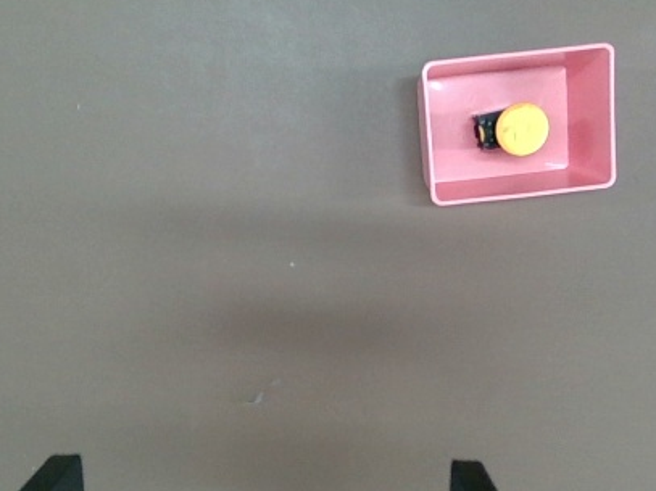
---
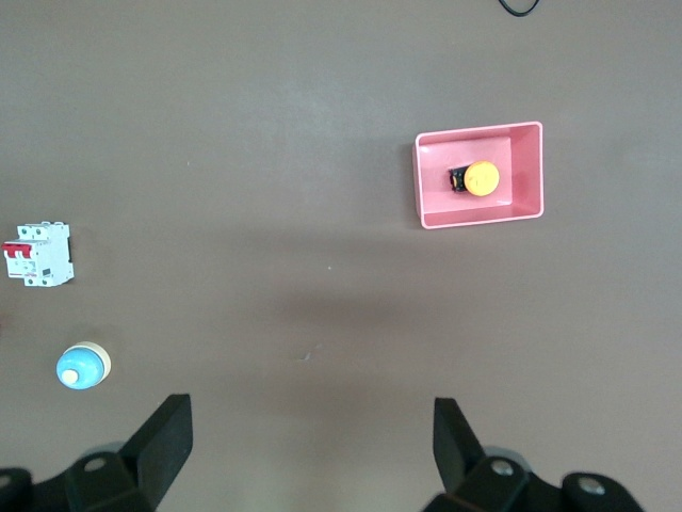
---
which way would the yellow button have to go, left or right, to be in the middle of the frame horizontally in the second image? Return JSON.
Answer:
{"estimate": "left"}
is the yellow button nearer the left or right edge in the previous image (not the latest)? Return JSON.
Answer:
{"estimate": "right"}
